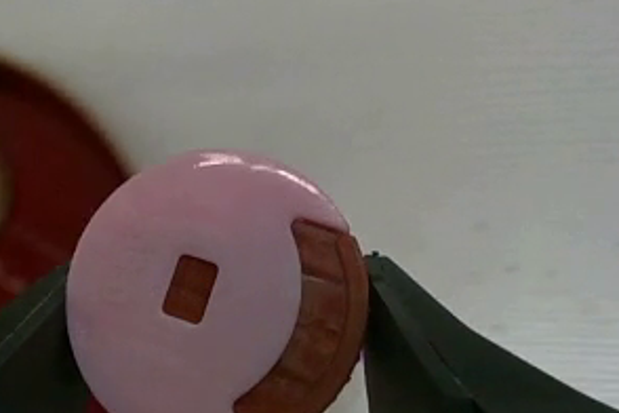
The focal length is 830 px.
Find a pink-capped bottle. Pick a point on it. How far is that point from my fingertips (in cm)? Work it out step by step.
Where the fingertips would meet: pixel (226, 279), depth ~ 14.9 cm
Pink-capped bottle: pixel (211, 319), depth ~ 12.2 cm
Ahead = object depth - fingertip depth = 12.2 - 14.9 = -2.7 cm
Right of the fingertips ~ -0.1 cm
Down from the fingertips ~ 0.2 cm
Distance = sqrt(ahead**2 + right**2 + down**2) = sqrt((-2.7)**2 + (-0.1)**2 + 0.2**2) = 2.7 cm
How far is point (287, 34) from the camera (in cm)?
38.1
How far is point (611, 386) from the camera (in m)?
0.295
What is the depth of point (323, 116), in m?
0.361
